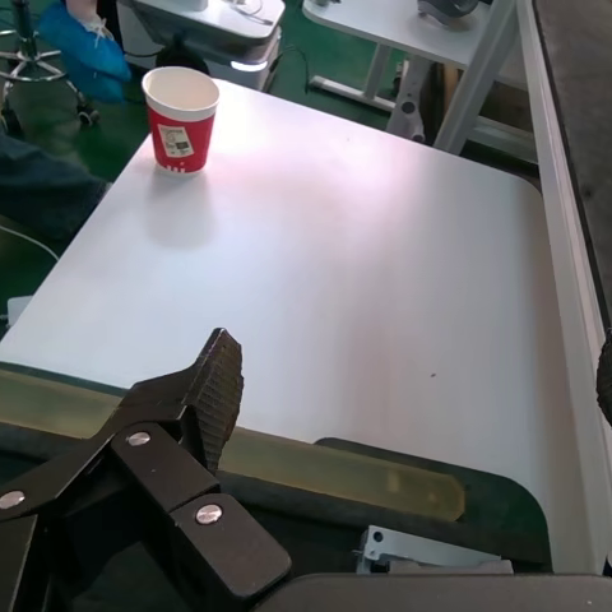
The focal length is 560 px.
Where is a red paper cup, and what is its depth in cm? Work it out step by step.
Location: (182, 116)
Edges: (180, 66), (180, 174)
Size in the image = 174 − 66 = 108 px
True size ≈ 12.8 cm
Distance from the camera = focal length × true size / size in the image = 560 × 12.8 / 108 = 66.4 cm
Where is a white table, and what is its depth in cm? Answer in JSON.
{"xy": [347, 281], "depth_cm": 68.9}
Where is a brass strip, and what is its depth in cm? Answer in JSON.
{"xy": [277, 464], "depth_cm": 45.9}
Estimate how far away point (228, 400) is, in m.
0.138
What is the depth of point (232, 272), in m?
0.650
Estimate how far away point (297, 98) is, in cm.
232.8
